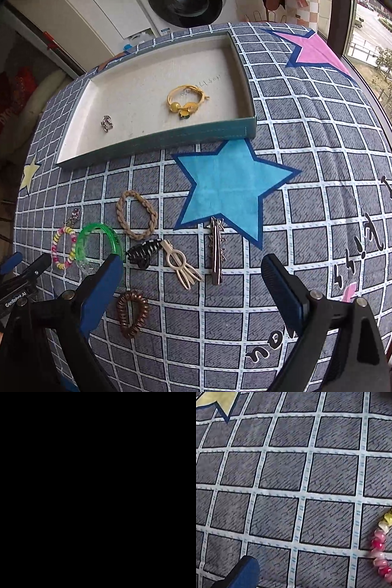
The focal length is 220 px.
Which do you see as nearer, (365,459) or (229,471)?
(365,459)

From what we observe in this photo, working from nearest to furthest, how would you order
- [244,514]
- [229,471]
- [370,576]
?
[370,576] < [244,514] < [229,471]

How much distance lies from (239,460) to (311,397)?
92 millimetres

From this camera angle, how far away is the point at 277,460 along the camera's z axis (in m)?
0.183

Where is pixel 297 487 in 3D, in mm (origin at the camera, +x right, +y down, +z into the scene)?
(3, -2, 168)

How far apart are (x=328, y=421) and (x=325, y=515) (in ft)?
0.275

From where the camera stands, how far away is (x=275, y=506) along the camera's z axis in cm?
16.9

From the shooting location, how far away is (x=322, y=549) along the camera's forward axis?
0.146 meters

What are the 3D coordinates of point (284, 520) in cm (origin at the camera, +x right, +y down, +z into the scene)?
(-0.8, 2.3, 16.3)

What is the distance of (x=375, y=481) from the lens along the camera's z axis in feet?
0.498

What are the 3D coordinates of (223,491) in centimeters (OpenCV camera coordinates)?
(-6.5, 0.1, 18.9)

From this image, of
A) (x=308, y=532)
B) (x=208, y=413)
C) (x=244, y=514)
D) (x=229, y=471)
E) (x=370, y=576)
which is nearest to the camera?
(x=370, y=576)

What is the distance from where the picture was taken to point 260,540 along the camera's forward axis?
16.3 centimetres

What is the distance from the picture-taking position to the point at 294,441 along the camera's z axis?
7.23 inches

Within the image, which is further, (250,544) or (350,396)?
(350,396)

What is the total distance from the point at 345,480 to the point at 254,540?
0.276 feet

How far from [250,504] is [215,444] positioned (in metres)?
0.084

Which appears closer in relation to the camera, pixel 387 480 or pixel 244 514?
pixel 387 480

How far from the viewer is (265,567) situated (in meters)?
0.155

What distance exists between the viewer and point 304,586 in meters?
0.142

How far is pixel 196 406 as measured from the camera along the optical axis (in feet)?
0.815

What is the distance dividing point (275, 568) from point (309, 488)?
6.6 cm

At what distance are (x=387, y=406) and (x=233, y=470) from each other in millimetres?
152
